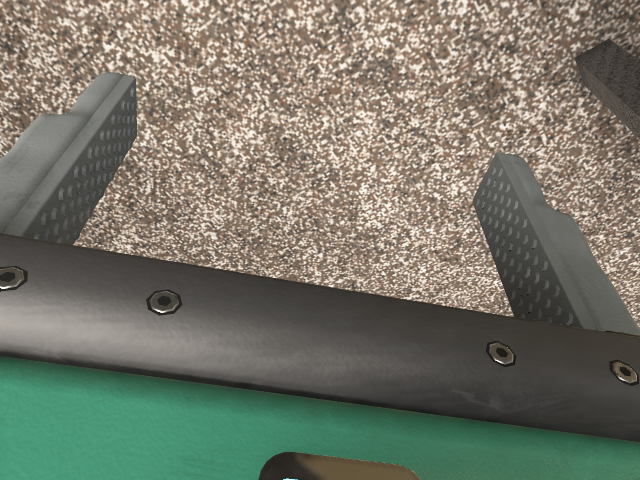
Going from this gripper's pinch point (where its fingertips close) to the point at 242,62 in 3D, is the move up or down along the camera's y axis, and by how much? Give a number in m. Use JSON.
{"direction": "up", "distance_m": 0.284}

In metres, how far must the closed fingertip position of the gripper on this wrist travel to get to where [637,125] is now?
0.747

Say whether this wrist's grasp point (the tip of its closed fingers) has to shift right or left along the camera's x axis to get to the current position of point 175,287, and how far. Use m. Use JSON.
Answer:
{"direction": "left", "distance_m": 0.020}

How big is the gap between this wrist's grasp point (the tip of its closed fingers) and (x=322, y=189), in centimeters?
91.4

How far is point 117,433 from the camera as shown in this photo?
5.6 centimetres

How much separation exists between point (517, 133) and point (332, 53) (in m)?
0.389

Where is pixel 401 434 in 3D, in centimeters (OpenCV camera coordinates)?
(1.0, 2.4, 6.3)

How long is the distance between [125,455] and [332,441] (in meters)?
0.023

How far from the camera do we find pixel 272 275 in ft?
4.017

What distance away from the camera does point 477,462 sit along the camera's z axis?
6.3cm

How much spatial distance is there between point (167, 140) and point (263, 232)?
0.284 meters

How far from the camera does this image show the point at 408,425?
0.212 feet

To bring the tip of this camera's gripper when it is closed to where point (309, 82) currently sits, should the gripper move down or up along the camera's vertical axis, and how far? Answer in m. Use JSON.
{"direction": "up", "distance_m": 0.255}

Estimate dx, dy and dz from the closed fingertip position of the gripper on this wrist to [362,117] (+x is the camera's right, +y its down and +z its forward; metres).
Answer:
(0.081, -0.201, 0.810)

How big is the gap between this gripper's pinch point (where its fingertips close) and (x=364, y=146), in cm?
86.6

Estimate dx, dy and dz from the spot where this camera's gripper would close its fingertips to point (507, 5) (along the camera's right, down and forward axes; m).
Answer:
(0.309, -0.356, 0.684)

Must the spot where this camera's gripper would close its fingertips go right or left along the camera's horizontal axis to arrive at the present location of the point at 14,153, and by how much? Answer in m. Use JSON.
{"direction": "left", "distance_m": 0.065}

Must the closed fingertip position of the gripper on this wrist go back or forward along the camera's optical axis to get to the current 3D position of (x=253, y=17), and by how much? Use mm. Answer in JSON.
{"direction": "forward", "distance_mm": 700}

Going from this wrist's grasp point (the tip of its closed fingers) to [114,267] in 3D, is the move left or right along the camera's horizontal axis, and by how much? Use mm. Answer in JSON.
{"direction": "left", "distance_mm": 29}

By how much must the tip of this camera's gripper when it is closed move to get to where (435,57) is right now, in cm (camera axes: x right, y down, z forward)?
(20.3, -28.9, 73.8)
